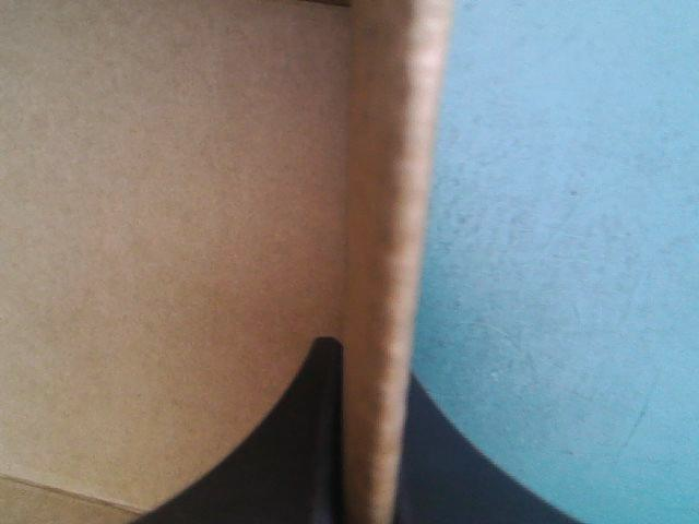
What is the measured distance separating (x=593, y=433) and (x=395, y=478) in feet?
0.708

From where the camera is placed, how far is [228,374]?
18.5 cm

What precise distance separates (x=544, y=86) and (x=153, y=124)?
7.05 inches

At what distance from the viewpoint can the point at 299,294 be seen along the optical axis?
0.571 feet

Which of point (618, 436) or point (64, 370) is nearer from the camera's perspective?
point (64, 370)

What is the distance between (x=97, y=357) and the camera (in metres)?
0.192

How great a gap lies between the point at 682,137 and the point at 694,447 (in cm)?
14.1

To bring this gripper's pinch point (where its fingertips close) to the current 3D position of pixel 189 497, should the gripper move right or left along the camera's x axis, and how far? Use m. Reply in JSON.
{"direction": "left", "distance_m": 0.020}

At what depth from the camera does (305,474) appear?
7.0cm

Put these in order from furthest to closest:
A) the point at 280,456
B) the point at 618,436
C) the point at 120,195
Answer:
the point at 618,436 > the point at 120,195 > the point at 280,456

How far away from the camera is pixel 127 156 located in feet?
0.568

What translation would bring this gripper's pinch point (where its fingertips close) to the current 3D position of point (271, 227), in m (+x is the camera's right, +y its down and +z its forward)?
(-0.026, -0.035, 0.050)

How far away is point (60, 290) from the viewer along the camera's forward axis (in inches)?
7.37

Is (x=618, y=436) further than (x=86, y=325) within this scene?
Yes

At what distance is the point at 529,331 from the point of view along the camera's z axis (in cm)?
25.2

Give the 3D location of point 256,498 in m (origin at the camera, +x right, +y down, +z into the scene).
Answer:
(-0.011, 0.031, 0.064)

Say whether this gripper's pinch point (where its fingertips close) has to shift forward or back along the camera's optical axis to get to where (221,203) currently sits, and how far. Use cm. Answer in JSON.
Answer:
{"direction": "forward", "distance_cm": 5.0}

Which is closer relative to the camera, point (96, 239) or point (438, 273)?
point (96, 239)

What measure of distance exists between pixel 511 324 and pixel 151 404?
159 mm

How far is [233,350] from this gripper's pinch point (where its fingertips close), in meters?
0.074

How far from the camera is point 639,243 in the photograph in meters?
0.250

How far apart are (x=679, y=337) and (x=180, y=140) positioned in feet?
0.755

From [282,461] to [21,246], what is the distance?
153mm

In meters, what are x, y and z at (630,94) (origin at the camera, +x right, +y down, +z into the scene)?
(0.131, -0.066, 0.252)

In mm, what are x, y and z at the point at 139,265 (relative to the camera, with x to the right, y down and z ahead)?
(-70, 10, 181)

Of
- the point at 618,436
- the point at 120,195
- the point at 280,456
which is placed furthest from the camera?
the point at 618,436

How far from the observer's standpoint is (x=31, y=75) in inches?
6.70
